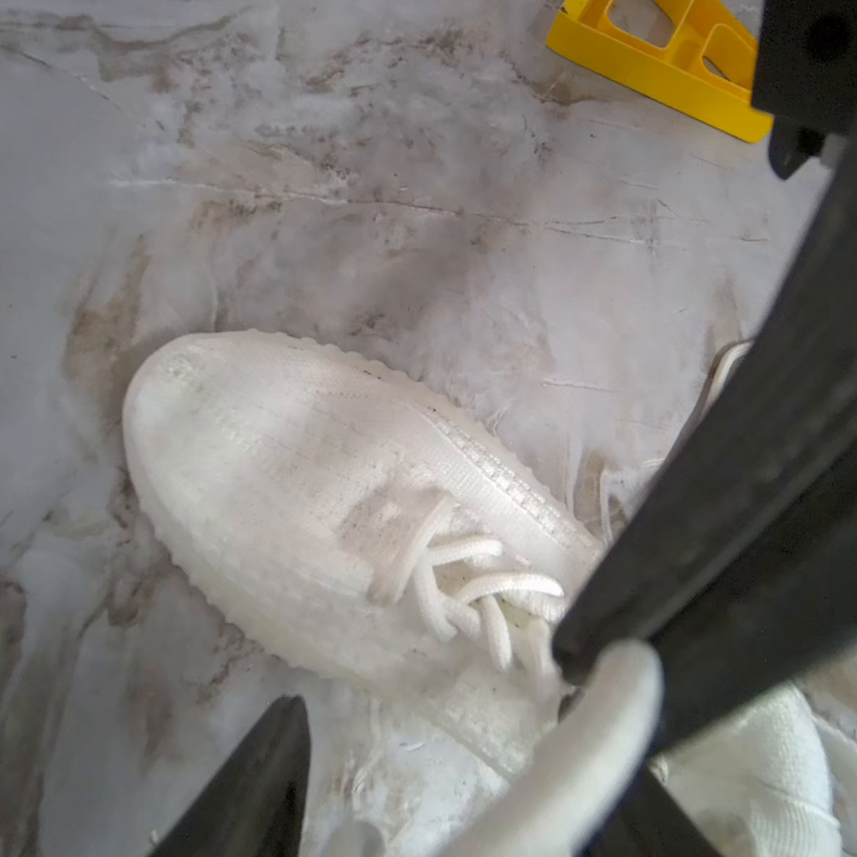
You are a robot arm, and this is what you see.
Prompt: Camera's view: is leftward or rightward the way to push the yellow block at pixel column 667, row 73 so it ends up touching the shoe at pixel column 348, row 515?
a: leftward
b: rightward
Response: a

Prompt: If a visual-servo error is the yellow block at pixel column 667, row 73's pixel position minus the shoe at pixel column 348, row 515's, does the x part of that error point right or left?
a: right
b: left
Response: a

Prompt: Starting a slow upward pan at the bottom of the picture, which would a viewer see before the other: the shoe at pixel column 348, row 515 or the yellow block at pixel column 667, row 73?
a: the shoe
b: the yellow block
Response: a

